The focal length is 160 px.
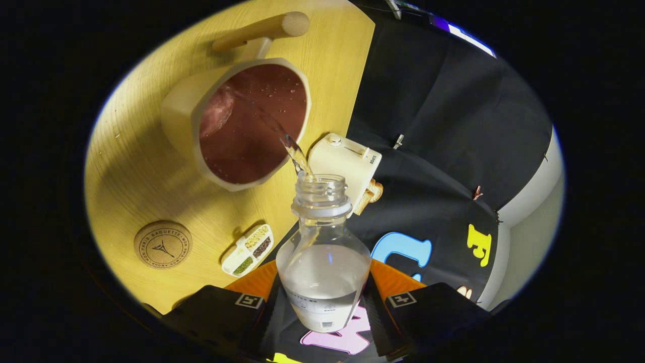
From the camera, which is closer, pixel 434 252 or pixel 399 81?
pixel 434 252

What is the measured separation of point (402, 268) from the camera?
0.563 meters

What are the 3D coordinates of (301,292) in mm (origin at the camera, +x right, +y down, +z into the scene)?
(-15, 74, 81)

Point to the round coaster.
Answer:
[163, 245]

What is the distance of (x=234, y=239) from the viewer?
262 mm

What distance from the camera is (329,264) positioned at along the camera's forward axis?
0.085 metres

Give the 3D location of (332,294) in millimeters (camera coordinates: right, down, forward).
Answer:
(4, 72, 79)

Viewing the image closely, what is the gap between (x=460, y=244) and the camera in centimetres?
65.5

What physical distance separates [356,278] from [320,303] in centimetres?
3.0

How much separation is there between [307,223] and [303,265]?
3.0 centimetres

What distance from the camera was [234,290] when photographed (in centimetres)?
7.1

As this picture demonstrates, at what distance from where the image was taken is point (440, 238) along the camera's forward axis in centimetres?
66.9

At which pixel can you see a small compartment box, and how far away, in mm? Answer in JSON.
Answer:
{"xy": [248, 250], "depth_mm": 284}

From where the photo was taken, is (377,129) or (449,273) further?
(377,129)

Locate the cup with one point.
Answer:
(242,126)

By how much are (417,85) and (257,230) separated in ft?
3.577

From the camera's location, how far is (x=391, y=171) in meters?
0.884

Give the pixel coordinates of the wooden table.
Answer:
(136, 171)

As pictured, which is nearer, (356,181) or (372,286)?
(372,286)

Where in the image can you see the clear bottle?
(322,262)

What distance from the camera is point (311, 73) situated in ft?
0.666

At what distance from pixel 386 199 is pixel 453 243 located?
1.652 feet
